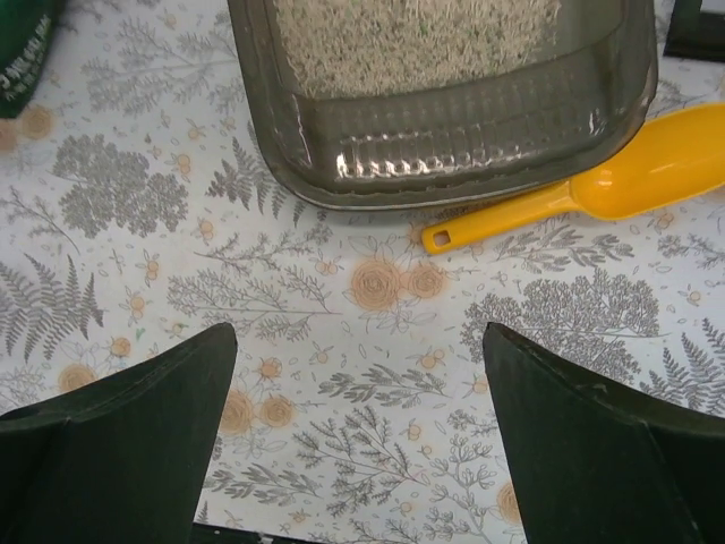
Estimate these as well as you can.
<question>Figure out whether the yellow scoop lies left or right of the hand. Answer in a sentence.</question>
<answer>Relative to the gripper, the yellow scoop is on the right.</answer>
<question>Report the distance the yellow scoop lies ahead of the fingertips along the gripper's heading. Answer in a sentence.</question>
<answer>Moving straight along its axis, the tool tip reaches the level of the yellow scoop after 16.4cm.</answer>
